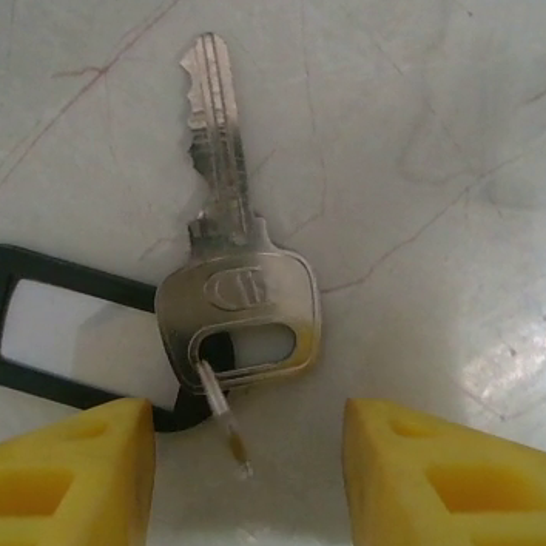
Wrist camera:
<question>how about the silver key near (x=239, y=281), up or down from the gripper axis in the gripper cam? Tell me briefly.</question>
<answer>Up, in its own frame.</answer>
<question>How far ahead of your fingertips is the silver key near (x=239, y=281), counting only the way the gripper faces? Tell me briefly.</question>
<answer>About 1.0 cm, forward only.</answer>
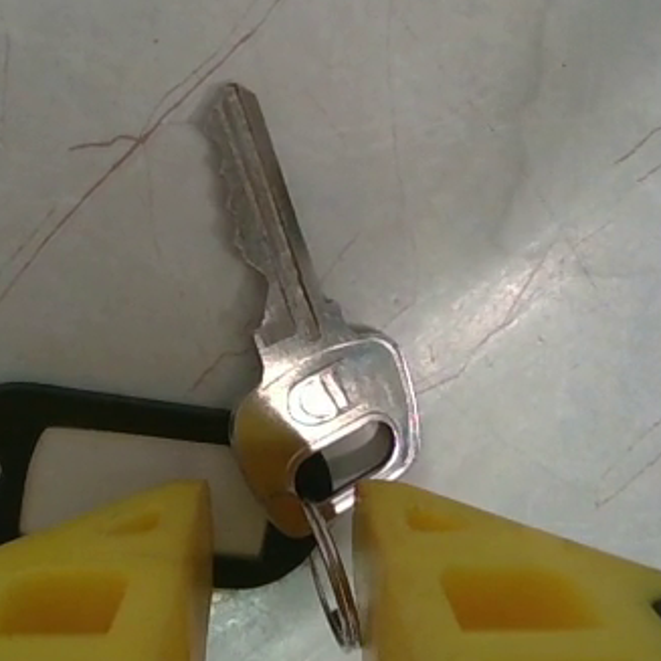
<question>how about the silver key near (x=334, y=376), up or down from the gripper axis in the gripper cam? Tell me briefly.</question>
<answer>Up, in its own frame.</answer>
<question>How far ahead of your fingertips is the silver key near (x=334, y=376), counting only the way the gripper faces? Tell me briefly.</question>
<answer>About 0.9 cm, forward only.</answer>
